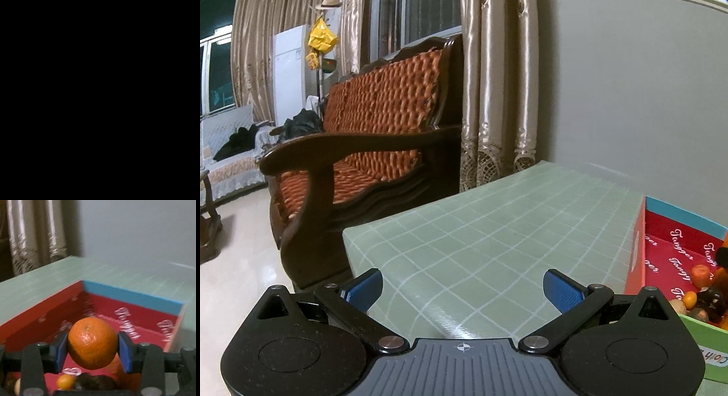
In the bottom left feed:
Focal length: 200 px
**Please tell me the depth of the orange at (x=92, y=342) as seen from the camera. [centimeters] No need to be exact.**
12

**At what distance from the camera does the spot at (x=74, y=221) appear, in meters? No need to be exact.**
0.69

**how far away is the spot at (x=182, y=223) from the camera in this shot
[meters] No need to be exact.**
0.44

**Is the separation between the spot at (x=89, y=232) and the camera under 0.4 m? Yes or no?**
no

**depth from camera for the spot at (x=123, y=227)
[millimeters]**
566

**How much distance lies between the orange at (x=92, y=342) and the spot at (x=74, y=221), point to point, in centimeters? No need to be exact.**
65

